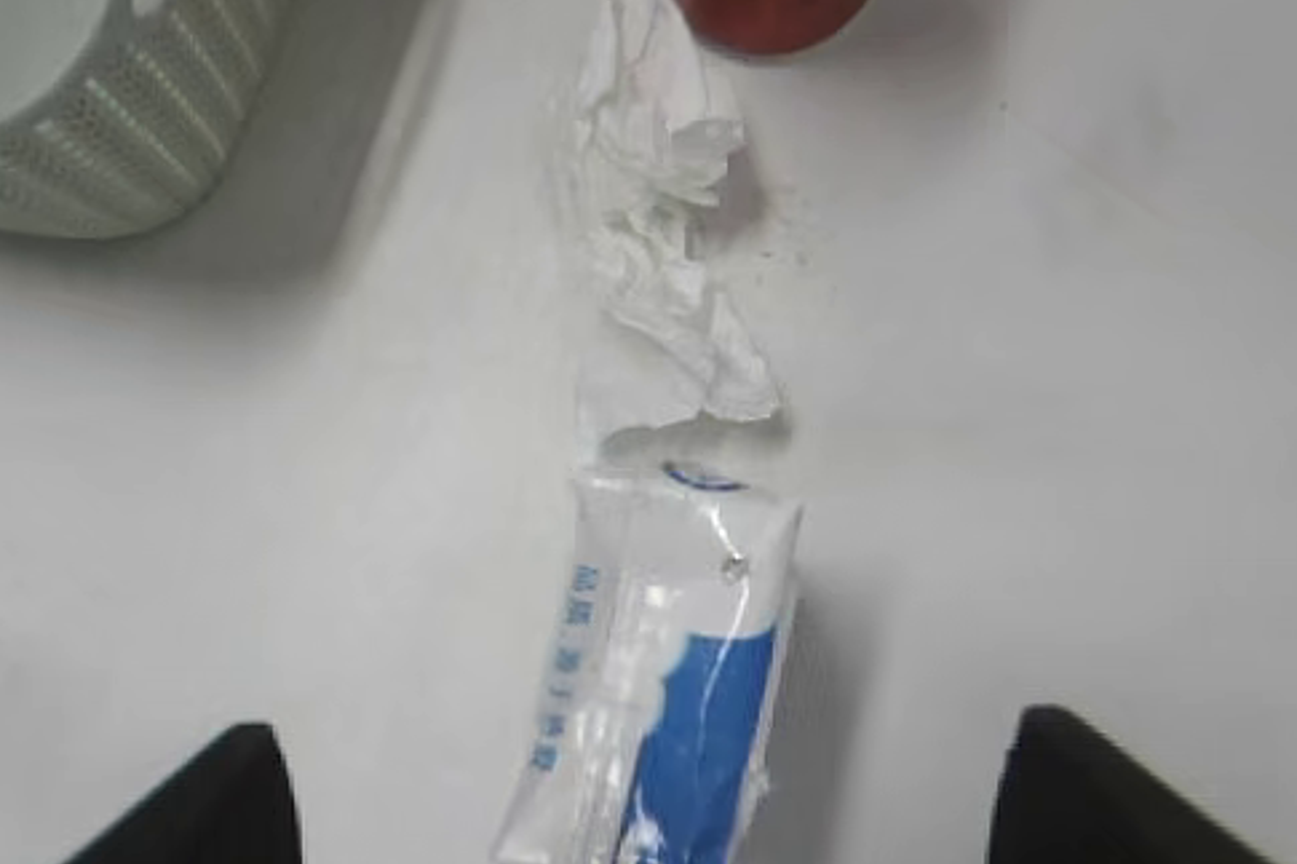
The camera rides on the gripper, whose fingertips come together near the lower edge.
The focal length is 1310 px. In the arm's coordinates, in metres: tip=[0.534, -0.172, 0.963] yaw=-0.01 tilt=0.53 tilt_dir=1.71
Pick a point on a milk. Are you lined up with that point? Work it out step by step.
Milk: at (653, 694)
Spot straight below the gripper: (685, 767)
Offset right in the picture ≈ -0.005 m
Offset up in the picture ≈ 0.010 m
Picture right, in the arm's axes = (cos(yaw), sin(yaw)) = (cos(-0.01), sin(-0.01)) = (1.000, -0.010)
Picture up, in the arm's axes = (-sin(yaw), cos(yaw)) = (0.010, 1.000)
Move = offset right · picture right + offset up · picture up = -0.005 · (1.000, -0.010) + 0.010 · (0.010, 1.000) = (-0.005, 0.010) m
Target = tip + move = (0.534, -0.172) + (-0.005, 0.010) = (0.529, -0.162) m
Distance to move = √((-0.005)² + 0.010²) = 0.011 m
Lined up (within 0.02 m)? 0.011 < 0.02, so yes
